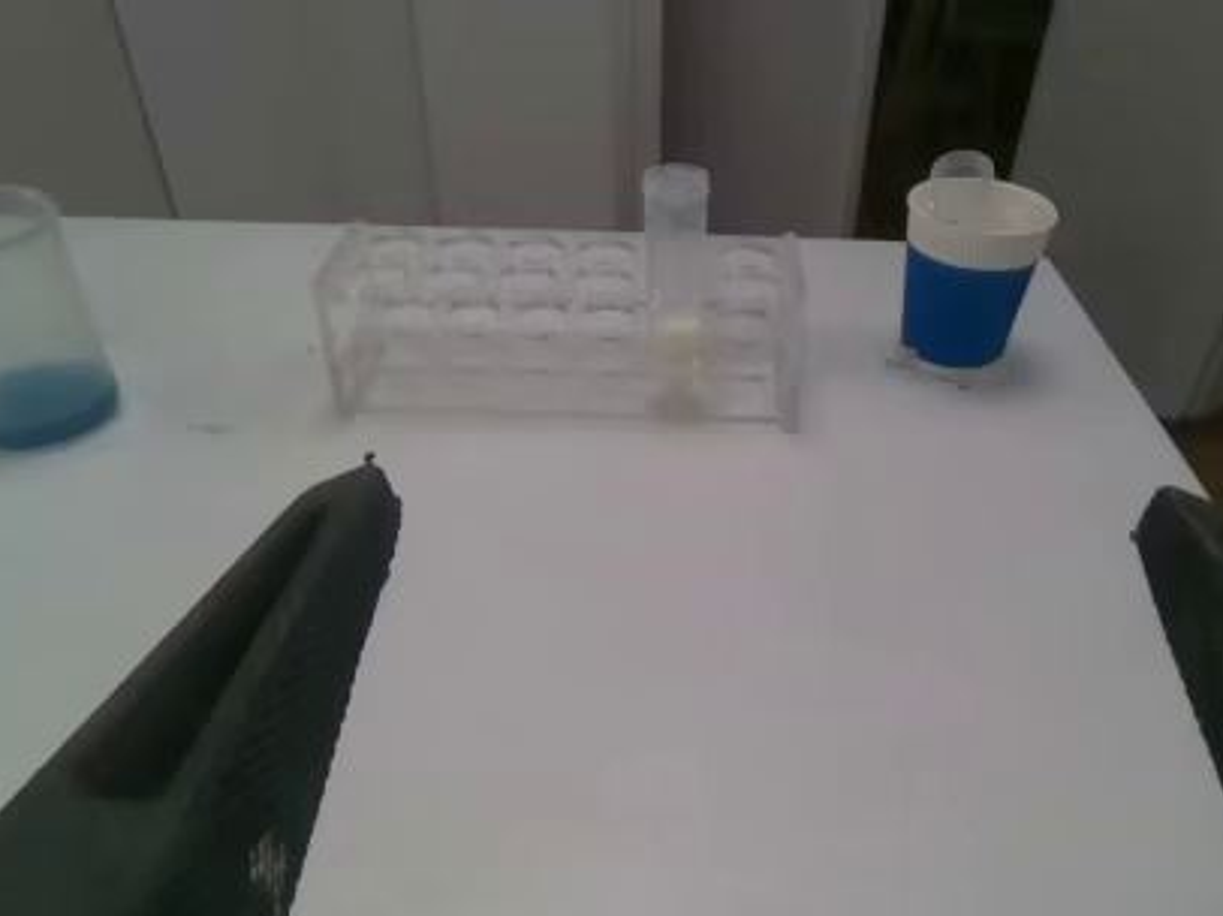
**Question:** Tell me how long the blue-banded white paper cup is, end to end. Reply in plain English.
**Answer:** Around 100 millimetres, longest side.

**Question:** How far should the jaws open to grab the blue-banded white paper cup? Reply in plain English.
**Answer:** 66 millimetres

**Question:** Guess how far the blue-banded white paper cup is from the lens. Reply in plain English.
**Answer:** About 514 millimetres from the camera.

